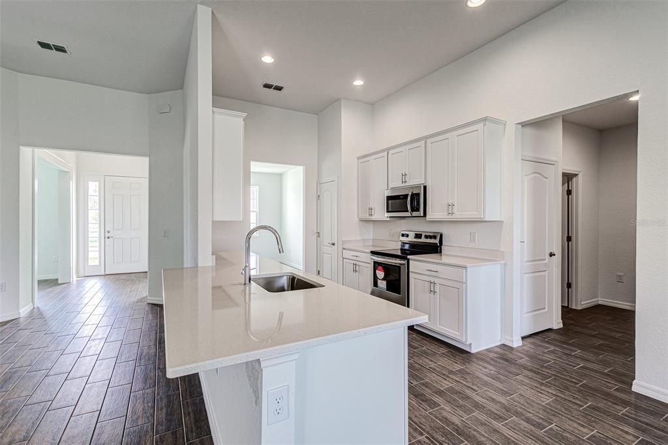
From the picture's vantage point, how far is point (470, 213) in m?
3.38

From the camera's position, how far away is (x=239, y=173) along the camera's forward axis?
3580 mm

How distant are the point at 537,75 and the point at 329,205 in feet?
10.8

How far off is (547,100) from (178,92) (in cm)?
496

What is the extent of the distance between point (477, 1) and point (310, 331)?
3.14 metres

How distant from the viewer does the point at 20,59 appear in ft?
12.6

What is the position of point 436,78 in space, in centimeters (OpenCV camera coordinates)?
(134, -187, 411)

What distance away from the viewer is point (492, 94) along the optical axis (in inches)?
136

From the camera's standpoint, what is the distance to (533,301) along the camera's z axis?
357cm

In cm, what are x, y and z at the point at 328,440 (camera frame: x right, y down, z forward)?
(-2, 88, 127)

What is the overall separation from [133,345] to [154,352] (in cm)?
35

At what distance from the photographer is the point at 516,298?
3281 millimetres

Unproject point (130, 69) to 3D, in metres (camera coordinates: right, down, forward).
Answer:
(-2.63, -1.98, 4.08)

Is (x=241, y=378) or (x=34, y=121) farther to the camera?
(x=34, y=121)

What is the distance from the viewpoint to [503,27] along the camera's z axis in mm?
3162

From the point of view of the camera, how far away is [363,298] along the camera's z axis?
168 centimetres

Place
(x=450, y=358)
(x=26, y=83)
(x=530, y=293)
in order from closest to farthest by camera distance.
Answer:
(x=450, y=358), (x=530, y=293), (x=26, y=83)

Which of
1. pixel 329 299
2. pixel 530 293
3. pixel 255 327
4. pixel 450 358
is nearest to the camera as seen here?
pixel 255 327

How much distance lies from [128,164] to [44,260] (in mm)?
2646

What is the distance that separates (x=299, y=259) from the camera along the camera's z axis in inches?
289

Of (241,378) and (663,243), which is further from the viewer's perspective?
(663,243)

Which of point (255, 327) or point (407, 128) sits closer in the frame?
point (255, 327)

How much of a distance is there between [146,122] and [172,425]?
4.52m
